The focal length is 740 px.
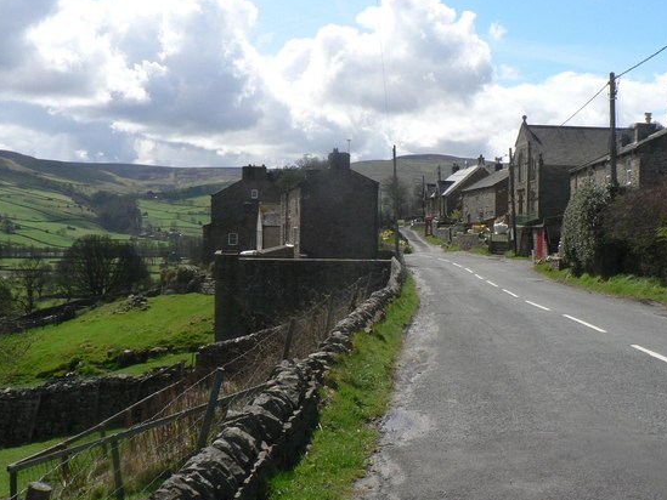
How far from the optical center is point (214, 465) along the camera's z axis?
518cm

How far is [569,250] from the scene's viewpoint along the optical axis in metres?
33.3

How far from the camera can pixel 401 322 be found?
17303 mm

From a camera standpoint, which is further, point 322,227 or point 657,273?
point 322,227

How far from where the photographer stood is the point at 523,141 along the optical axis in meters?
60.3

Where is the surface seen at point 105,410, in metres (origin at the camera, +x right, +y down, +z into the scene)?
(-7.52, 5.30, 24.57)

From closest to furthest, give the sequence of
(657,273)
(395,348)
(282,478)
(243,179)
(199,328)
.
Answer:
1. (282,478)
2. (395,348)
3. (657,273)
4. (199,328)
5. (243,179)

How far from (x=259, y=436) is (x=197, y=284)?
51.0 meters

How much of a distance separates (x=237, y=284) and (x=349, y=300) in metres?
10.4

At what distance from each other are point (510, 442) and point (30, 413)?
21.1 metres

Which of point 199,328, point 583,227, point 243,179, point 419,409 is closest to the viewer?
point 419,409

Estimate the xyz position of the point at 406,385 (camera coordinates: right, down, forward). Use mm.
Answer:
(1010, 1877, 10279)

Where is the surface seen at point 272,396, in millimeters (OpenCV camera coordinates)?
(-585, 1411, 7167)

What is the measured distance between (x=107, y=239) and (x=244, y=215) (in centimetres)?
2116

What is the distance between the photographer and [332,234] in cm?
4403

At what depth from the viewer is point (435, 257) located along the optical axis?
53136 millimetres

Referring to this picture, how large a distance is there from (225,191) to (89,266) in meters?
15.6

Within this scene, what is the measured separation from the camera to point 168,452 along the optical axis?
24.8 ft

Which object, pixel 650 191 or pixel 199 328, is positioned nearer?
pixel 650 191

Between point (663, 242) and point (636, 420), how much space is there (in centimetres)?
1884

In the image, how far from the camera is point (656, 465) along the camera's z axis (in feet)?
20.3

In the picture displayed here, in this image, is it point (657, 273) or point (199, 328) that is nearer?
point (657, 273)

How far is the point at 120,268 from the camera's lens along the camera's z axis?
75845 millimetres
